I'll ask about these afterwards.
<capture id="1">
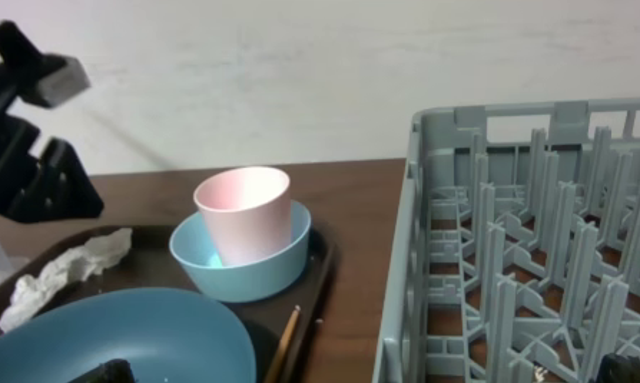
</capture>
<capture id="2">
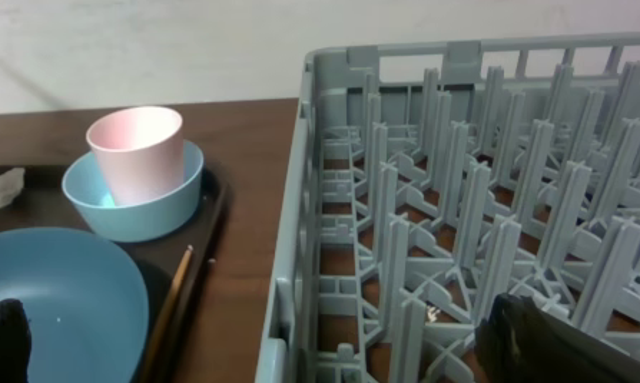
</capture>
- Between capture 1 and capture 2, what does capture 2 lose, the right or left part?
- Left
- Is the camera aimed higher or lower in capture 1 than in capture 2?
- Higher
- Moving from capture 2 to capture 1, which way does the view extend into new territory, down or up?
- Up
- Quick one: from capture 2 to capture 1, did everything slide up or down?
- Down
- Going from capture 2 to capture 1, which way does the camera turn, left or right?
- Left
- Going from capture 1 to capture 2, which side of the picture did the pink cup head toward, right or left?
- Left
